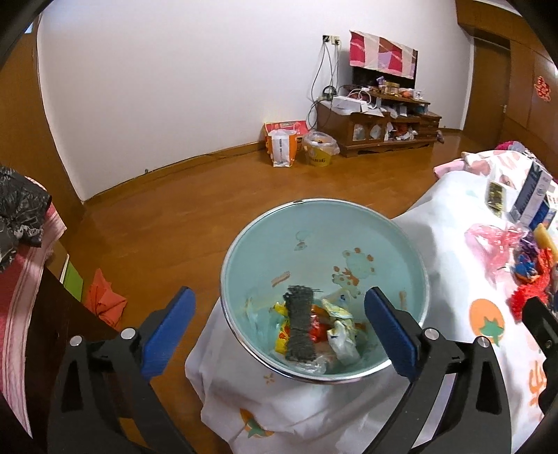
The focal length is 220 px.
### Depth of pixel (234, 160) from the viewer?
5.6 feet

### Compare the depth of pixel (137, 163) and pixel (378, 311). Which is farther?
Pixel (137, 163)

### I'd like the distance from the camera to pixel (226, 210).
4.1 feet

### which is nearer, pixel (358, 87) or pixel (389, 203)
Pixel (389, 203)

